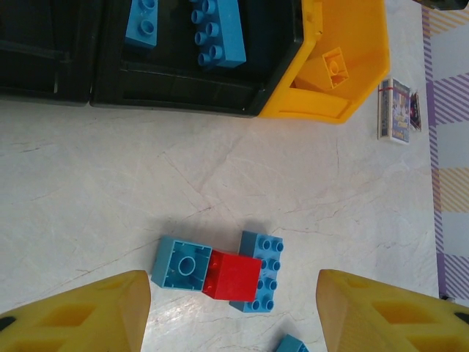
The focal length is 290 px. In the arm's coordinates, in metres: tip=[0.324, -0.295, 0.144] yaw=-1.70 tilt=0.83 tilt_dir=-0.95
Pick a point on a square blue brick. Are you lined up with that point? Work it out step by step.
Square blue brick: pixel (182, 265)
Going straight down, the gripper lands at: (114, 242)
Error right in the picture: about 0.039 m
Error up in the picture: about -0.016 m
Picture right, in the arm's axes = (cos(yaw), sin(yaw)) = (cos(-1.70), sin(-1.70)) = (-0.129, -0.992)
Picture up, in the arm's axes = (-sin(yaw), cos(yaw)) = (0.992, -0.129)
Move = error right * picture right + error up * picture up = 0.039 * (-0.129, -0.992) + (-0.016) * (0.992, -0.129) = (-0.021, -0.037) m
Target = tip + move = (0.324, -0.295) + (-0.021, -0.037) = (0.303, -0.332) m
Length of the move = sqrt((-0.021)^2 + (-0.037)^2) = 0.043 m
Lined up (within 0.02 m)? 0.043 >= 0.02, so no
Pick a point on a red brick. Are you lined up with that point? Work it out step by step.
Red brick: pixel (233, 275)
Going straight down, the gripper lands at: (114, 242)
Error right in the picture: about 0.074 m
Error up in the picture: about -0.027 m
Picture right, in the arm's axes = (cos(yaw), sin(yaw)) = (cos(-1.70), sin(-1.70)) = (-0.129, -0.992)
Picture up, in the arm's axes = (-sin(yaw), cos(yaw)) = (0.992, -0.129)
Move = error right * picture right + error up * picture up = 0.074 * (-0.129, -0.992) + (-0.027) * (0.992, -0.129) = (-0.036, -0.070) m
Target = tip + move = (0.324, -0.295) + (-0.036, -0.070) = (0.288, -0.365) m
Length of the move = sqrt((-0.036)^2 + (-0.070)^2) = 0.079 m
Lined up (within 0.02 m)? 0.079 >= 0.02, so no
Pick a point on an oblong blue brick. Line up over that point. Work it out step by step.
Oblong blue brick: pixel (263, 272)
Going straight down, the gripper lands at: (114, 242)
Error right in the picture: about 0.115 m
Error up in the picture: about -0.032 m
Picture right, in the arm's axes = (cos(yaw), sin(yaw)) = (cos(-1.70), sin(-1.70)) = (-0.129, -0.992)
Picture up, in the arm's axes = (-sin(yaw), cos(yaw)) = (0.992, -0.129)
Move = error right * picture right + error up * picture up = 0.115 * (-0.129, -0.992) + (-0.032) * (0.992, -0.129) = (-0.047, -0.110) m
Target = tip + move = (0.324, -0.295) + (-0.047, -0.110) = (0.277, -0.405) m
Length of the move = sqrt((-0.047)^2 + (-0.110)^2) = 0.120 m
Lined up before moving (within 0.02 m)? 0.120 >= 0.02, so no
